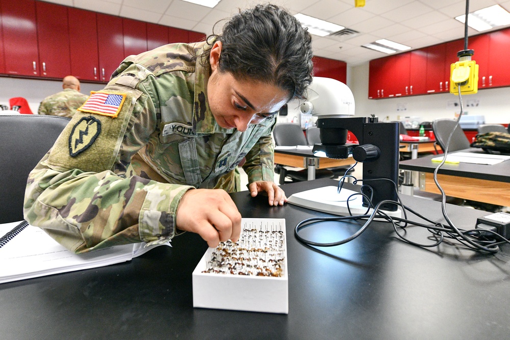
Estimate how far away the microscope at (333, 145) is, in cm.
74.3
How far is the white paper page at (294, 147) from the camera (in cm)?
273.1
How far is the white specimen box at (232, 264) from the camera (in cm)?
35.5
